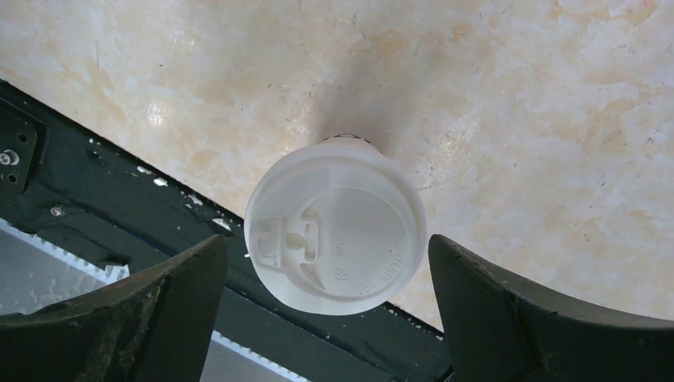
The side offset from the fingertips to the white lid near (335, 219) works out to 0.3 cm to the right.
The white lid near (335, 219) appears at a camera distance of 15.6 cm.
